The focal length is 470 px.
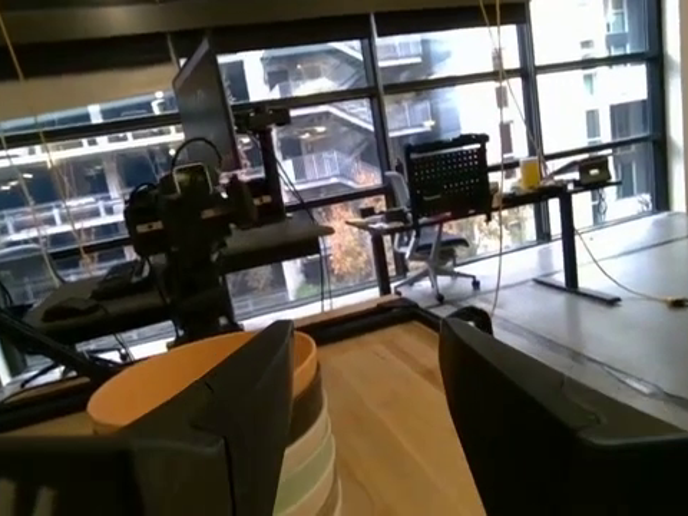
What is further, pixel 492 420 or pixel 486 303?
pixel 486 303

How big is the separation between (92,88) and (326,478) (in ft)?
12.475

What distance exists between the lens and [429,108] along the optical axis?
13.761 ft

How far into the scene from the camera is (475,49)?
426.2cm

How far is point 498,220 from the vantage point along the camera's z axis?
159.87 inches

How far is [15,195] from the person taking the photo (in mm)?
3272

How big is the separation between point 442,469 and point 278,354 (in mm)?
423

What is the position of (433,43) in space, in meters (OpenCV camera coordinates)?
(0.785, -1.888, 4.127)

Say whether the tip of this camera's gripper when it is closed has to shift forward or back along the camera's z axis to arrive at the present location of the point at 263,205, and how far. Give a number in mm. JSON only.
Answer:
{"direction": "forward", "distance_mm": 497}

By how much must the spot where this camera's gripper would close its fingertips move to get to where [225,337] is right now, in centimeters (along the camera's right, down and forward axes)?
(-10.4, 4.7, 27.2)

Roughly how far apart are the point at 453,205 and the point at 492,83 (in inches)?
89.05

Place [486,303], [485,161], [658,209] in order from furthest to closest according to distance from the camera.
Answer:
[658,209], [486,303], [485,161]

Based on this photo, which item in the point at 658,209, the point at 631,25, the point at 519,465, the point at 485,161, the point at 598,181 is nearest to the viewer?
the point at 519,465

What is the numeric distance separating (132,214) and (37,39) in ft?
11.479

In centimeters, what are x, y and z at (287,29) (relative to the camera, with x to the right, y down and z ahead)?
(-45.6, -183.0, 370.6)

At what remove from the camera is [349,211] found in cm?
402.0

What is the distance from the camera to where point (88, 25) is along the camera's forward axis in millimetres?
3192

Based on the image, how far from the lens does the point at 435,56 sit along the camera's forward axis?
414.8 centimetres

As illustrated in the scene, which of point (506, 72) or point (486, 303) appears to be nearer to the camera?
point (486, 303)

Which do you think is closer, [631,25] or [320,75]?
[320,75]

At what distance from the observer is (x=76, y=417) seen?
26.96 inches

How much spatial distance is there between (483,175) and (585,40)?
117.03 inches

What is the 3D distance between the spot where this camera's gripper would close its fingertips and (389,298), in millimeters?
880

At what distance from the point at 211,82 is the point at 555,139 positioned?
14.383 feet

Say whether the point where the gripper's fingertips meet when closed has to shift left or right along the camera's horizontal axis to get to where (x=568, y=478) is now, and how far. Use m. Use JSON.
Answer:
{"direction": "right", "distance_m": 0.022}

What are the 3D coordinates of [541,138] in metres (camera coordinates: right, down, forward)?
(1.944, -1.184, 4.670)

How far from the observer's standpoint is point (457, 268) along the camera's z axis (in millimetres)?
4126
